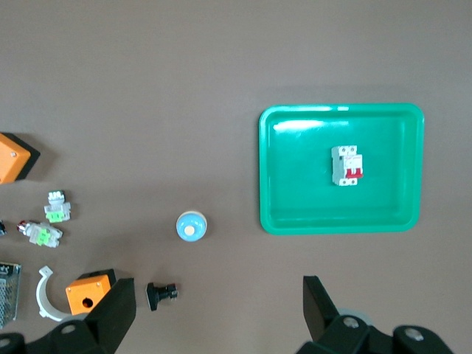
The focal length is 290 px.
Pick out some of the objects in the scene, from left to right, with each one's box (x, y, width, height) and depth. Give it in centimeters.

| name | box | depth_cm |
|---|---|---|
| orange and black box | [0, 133, 41, 51] | 53.7 |
| small black part | [1, 133, 40, 47] | 58.2 |
| white circuit breaker | [17, 221, 46, 27] | 58.2 |
| white curved bracket | [36, 266, 36, 56] | 61.7 |
| white circuit breaker | [44, 190, 27, 33] | 57.9 |
| orange and black box | [66, 269, 51, 46] | 56.0 |
| small black part | [77, 268, 40, 19] | 61.5 |
| small black part | [146, 282, 32, 29] | 60.7 |
| blue round button | [176, 211, 30, 31] | 57.8 |
| green plastic tray | [260, 103, 164, 132] | 61.0 |
| white circuit breaker | [331, 145, 33, 42] | 53.6 |

